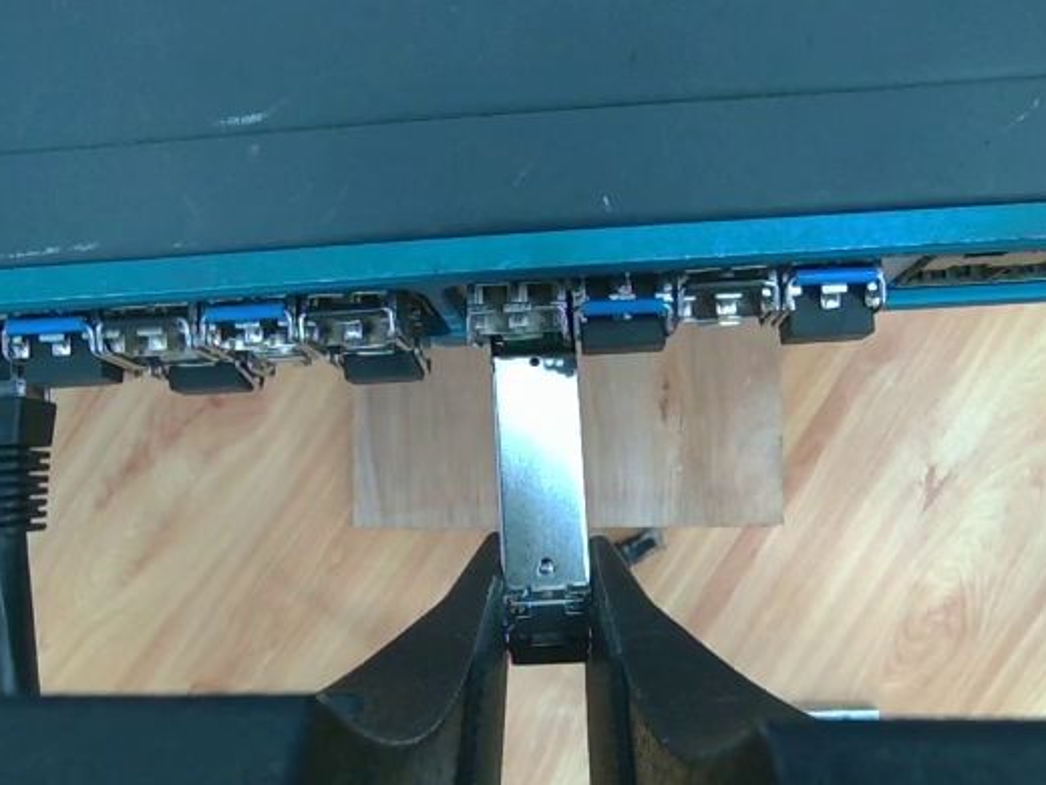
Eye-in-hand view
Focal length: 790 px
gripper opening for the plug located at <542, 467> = 0.014 m.
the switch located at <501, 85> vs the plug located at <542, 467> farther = The plug.
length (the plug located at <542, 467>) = 0.051 m.
